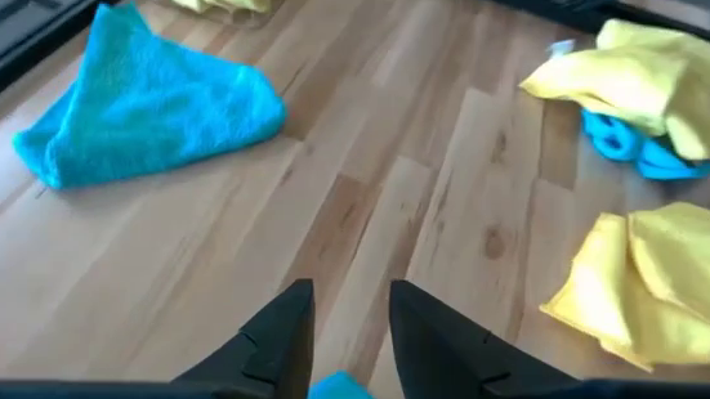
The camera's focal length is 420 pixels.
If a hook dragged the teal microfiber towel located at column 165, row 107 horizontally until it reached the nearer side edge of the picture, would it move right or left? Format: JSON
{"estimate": "left"}
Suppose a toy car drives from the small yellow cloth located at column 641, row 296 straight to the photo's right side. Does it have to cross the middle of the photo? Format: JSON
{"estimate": "no"}
